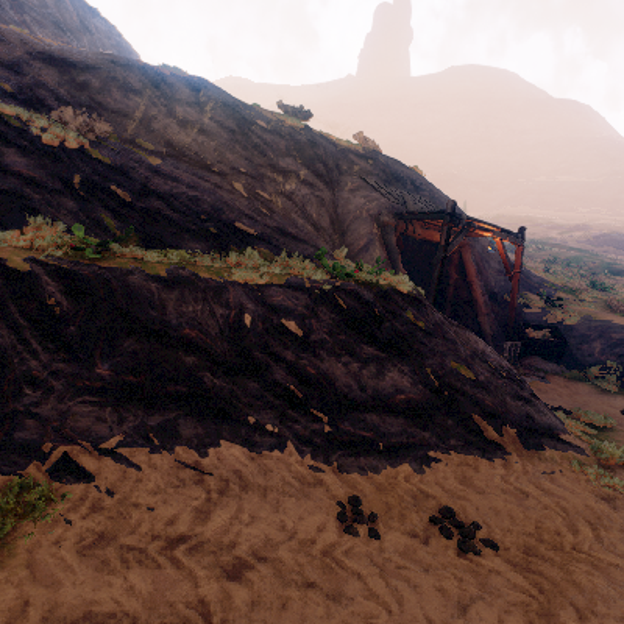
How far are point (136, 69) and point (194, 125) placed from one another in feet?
7.27

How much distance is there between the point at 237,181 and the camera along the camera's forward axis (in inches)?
521

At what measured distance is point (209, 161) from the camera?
13.5 metres

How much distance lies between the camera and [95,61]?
13.9 m

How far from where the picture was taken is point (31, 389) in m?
5.44

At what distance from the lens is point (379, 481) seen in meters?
6.01

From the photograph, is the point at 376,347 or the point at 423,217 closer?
the point at 376,347

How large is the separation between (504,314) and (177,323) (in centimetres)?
1604

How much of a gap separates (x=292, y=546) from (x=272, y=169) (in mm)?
12015

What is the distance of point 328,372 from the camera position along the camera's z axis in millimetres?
7330

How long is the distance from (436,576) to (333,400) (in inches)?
115

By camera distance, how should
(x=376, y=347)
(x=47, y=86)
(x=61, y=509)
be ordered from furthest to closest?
(x=47, y=86)
(x=376, y=347)
(x=61, y=509)

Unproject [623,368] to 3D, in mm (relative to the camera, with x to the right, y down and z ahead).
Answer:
(10700, 1963, 16444)

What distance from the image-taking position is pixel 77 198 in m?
8.99

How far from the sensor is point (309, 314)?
8015 millimetres

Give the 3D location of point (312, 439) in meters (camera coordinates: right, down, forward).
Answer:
(0.03, 1.61, 6.27)

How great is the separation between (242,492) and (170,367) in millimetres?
1978

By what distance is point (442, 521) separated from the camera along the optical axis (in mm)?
5329

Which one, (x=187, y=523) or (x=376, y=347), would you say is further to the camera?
(x=376, y=347)

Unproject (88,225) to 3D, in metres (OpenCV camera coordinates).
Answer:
(-3.71, -1.43, 8.63)

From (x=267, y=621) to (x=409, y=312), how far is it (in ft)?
20.6

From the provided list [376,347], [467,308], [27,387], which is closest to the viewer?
[27,387]

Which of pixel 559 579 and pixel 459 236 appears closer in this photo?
pixel 559 579
